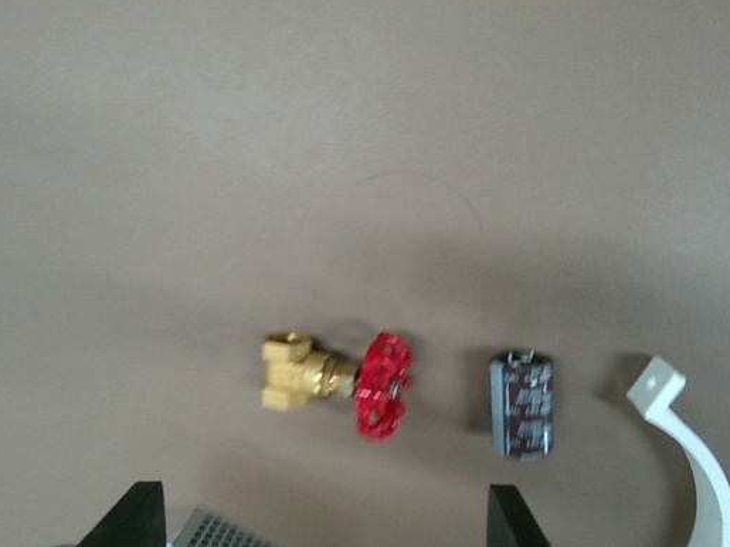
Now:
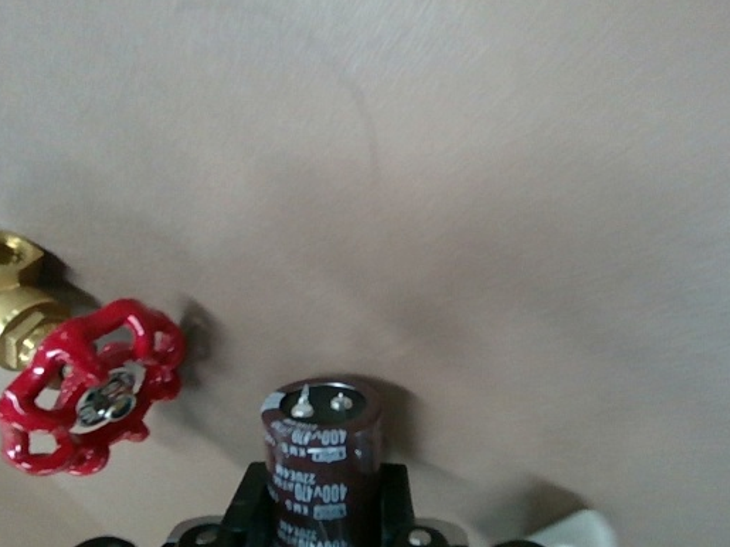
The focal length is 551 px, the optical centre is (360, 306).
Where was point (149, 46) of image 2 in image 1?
[347, 206]
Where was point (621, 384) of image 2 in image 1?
[642, 285]
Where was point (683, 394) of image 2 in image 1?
[674, 277]
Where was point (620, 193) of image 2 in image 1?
[602, 194]
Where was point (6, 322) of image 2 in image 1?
[320, 370]
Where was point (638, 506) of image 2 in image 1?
[680, 347]
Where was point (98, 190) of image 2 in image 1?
[333, 289]
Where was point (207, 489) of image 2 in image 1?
[436, 445]
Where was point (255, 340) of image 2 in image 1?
[443, 338]
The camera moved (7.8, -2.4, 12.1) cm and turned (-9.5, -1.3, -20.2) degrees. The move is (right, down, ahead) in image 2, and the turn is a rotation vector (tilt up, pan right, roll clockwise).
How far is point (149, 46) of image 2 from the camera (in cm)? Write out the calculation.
Match in image 1: (347, 206)
Lens distortion: small
With the camera's turn undone = (347, 206) rotated by (9.5, 1.3, 20.2) degrees = (412, 114)
Shift in x = 412 − 149 = 263 px
Pixels from centre = 412 − 360 = 52 px
Depth = (focal length × move right − pixels from centre × move ahead) ÷ shift = (551 × 7.8 − 52 × 12.1) ÷ 263 = (4297.8 − 629.2) ÷ 263 = 3668.6 ÷ 263 = 13.9 cm
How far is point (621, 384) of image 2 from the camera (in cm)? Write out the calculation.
Match in image 1: (642, 285)
Lens distortion: small
With the camera's turn undone = (642, 285) rotated by (9.5, 1.3, 20.2) degrees = (665, 297)
Shift in y = 297 − 384 = -87 px
Pixels from centre = 297 − 306 = -9 px
Depth = (focal length × move down − pixels from centre × move ahead) ÷ shift = (551 × (-2.4) − (-9) × 12.1) ÷ (-87) = (-1322.4 − (-108.9)) ÷ (-87) = -1213.5 ÷ (-87) = 13.9 cm
